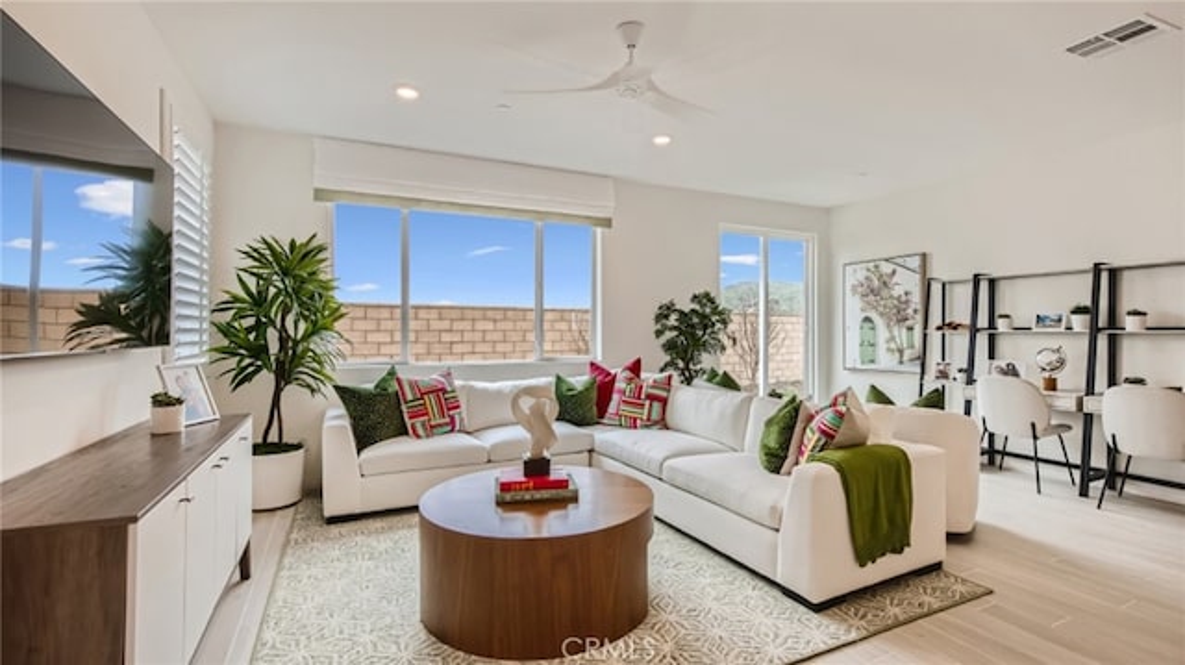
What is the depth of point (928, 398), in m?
3.395
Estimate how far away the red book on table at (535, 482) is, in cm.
260.7
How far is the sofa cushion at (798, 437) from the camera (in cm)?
297.1
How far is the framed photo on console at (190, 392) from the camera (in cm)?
268.9
